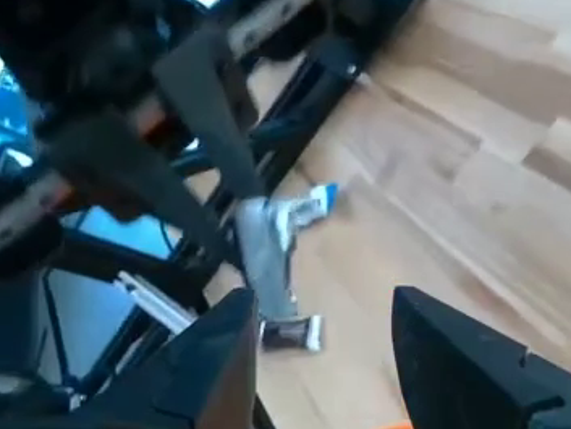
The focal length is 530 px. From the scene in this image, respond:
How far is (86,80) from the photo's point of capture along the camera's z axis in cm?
19.1

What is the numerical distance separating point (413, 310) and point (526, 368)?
0.025 meters

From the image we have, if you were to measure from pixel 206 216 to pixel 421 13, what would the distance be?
44.4 centimetres

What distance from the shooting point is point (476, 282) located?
1.318 ft

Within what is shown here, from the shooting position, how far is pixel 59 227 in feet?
0.717

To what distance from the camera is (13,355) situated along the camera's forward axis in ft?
9.412

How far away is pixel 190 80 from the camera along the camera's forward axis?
185mm

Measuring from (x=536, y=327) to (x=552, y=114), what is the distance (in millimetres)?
164

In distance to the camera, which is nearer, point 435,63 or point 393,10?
point 435,63

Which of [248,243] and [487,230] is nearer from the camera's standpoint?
[248,243]

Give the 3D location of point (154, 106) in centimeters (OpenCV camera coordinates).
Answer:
(-5.1, -4.2, 20.5)

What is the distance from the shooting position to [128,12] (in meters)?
0.195

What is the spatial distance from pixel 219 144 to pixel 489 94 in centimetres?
33.9

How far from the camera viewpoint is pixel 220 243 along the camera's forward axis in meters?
0.175

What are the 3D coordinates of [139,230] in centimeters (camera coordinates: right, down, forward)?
(-17.4, 1.9, 62.6)

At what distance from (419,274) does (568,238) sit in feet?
0.383

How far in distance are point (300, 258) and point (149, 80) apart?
36.2 centimetres

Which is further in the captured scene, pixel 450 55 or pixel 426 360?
pixel 450 55

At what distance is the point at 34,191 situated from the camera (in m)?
0.197

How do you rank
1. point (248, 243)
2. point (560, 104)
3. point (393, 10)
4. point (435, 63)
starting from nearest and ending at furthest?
point (248, 243), point (560, 104), point (435, 63), point (393, 10)

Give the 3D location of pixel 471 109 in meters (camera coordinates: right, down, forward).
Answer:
(0.161, -0.091, 0.456)

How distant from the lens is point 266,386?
51.5cm

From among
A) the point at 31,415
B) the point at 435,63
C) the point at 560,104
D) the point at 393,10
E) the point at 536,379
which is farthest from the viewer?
the point at 31,415
